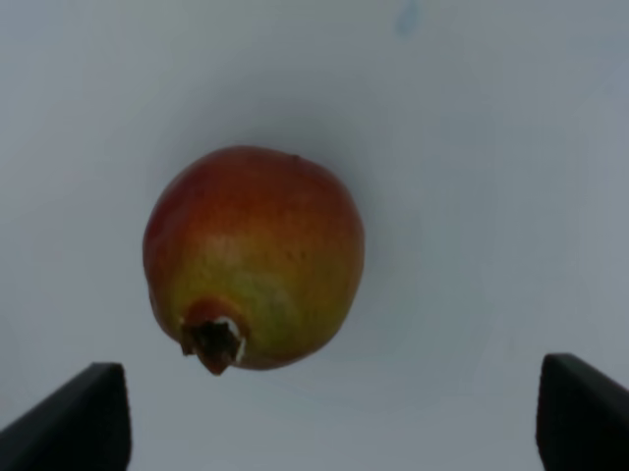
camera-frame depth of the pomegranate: 18 cm
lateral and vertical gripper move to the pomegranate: 2 cm to the left / 0 cm up
